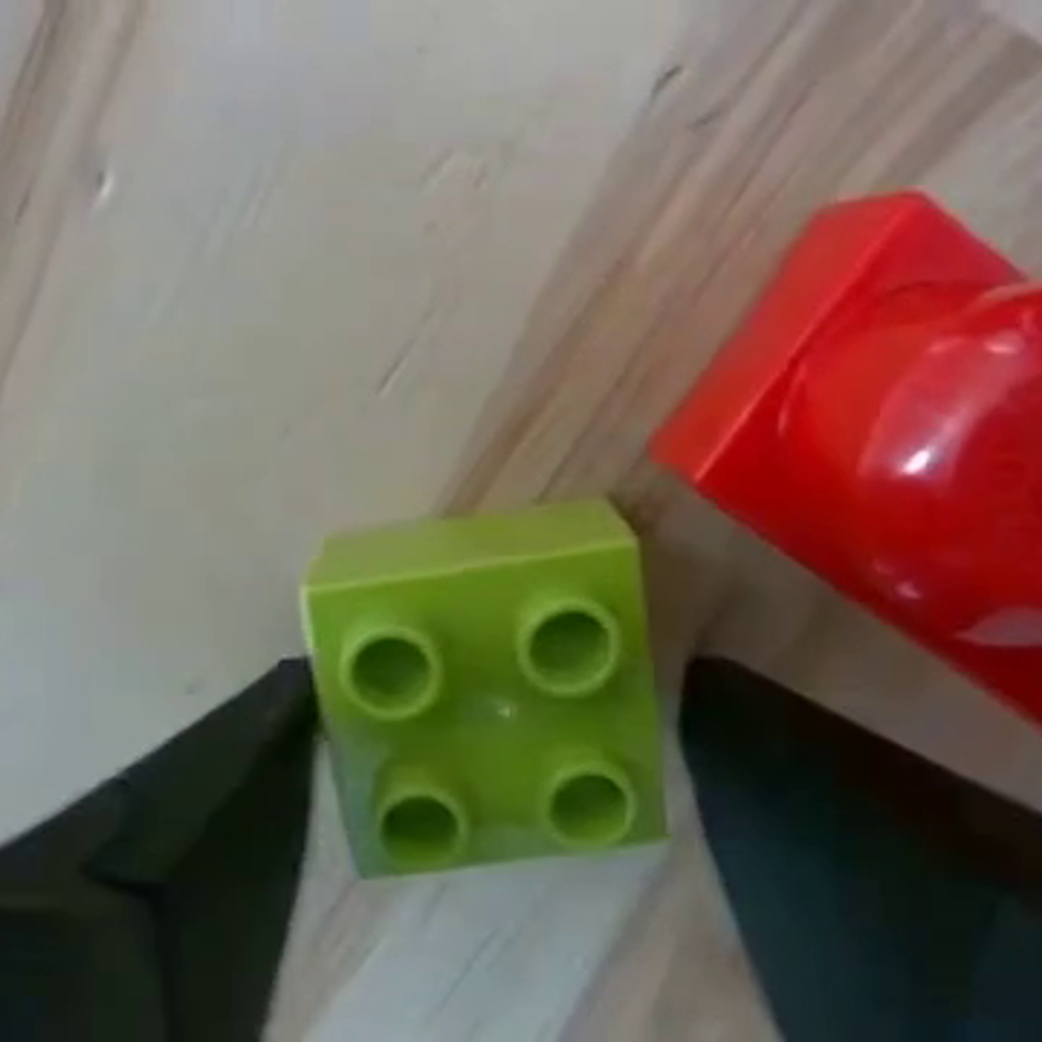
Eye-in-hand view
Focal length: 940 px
the small lime-green studded plastic brick width across (cm):
3.1
camera range to the small lime-green studded plastic brick (cm):
8.5
